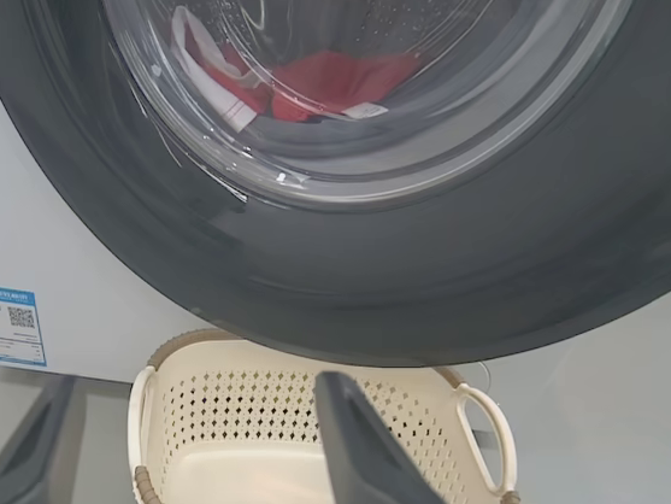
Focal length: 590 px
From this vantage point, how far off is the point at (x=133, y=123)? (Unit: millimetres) 329 mm
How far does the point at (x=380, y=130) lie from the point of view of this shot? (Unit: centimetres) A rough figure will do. 39 cm
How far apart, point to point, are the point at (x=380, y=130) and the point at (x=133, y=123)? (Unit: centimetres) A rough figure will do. 15 cm
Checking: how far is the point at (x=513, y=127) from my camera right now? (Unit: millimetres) 374 mm
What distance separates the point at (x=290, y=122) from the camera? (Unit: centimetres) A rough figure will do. 37 cm
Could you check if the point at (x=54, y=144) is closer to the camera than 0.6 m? Yes
